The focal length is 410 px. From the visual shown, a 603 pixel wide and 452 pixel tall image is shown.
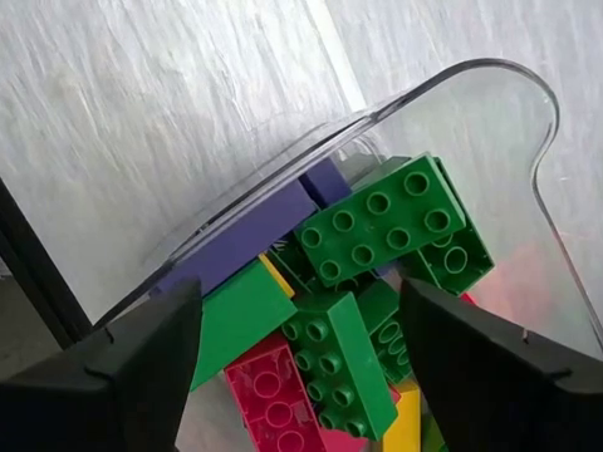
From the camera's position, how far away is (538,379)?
0.065 meters

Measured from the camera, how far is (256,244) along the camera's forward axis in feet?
0.591

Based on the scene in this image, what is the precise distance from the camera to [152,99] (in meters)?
0.197

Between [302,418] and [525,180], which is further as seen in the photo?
[525,180]

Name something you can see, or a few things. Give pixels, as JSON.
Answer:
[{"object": "clear tray", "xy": [494, 113]}]

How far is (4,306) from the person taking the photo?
75.9 cm

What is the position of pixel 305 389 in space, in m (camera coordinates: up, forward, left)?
(-0.077, 0.192, -0.002)

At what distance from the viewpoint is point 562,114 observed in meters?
0.263

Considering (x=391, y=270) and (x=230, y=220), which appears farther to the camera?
(x=391, y=270)

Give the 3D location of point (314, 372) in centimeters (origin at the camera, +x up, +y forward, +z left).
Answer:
(-6.9, 19.2, -0.6)

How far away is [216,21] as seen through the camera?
19.8 cm

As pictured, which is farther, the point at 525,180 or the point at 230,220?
the point at 525,180

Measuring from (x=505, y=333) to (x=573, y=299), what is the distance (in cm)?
26.7

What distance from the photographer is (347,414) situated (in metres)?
0.191

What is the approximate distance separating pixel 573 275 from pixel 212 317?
0.251 m

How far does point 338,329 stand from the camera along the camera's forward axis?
178 mm

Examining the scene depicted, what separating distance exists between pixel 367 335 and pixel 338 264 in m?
0.038

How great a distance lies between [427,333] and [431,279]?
104mm
